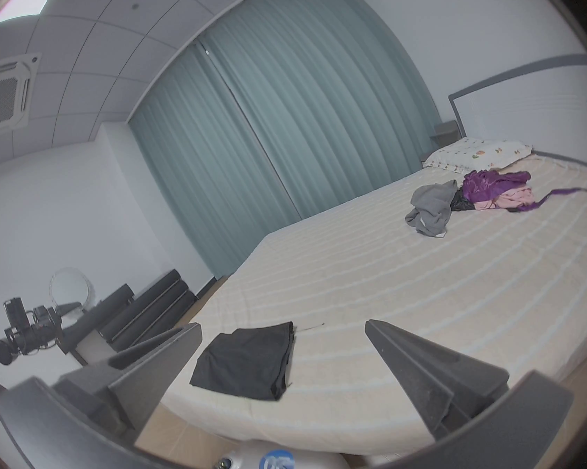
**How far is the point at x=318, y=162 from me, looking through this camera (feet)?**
5.4 feet or so.

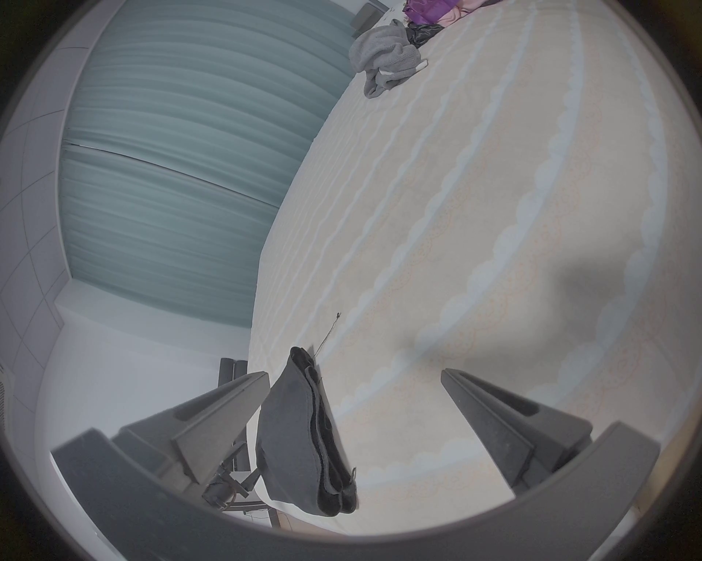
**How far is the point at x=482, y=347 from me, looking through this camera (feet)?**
0.3 feet or so.

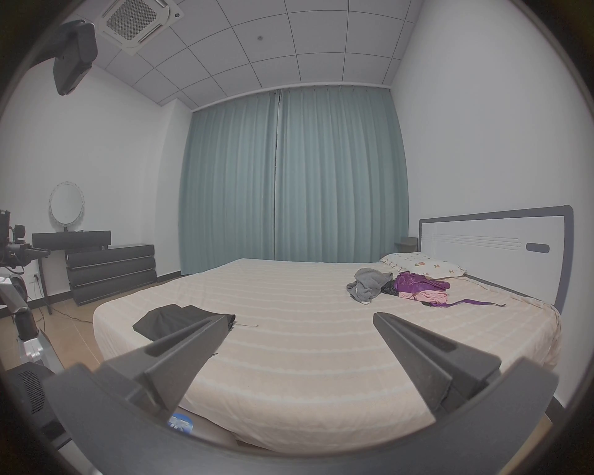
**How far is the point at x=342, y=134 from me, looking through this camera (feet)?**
5.9 feet or so.

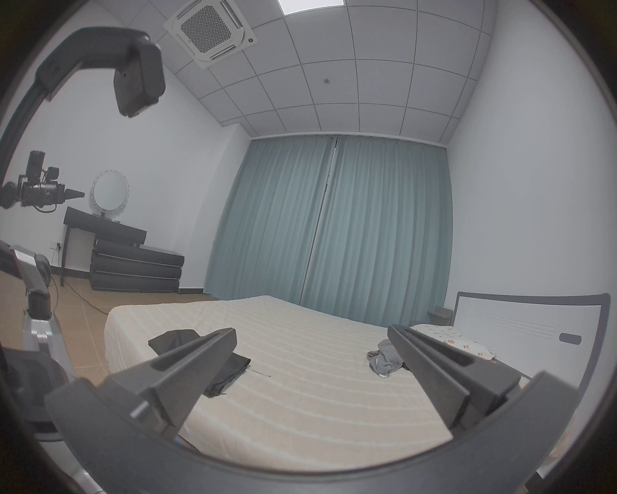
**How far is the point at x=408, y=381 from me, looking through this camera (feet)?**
1.7 feet or so.

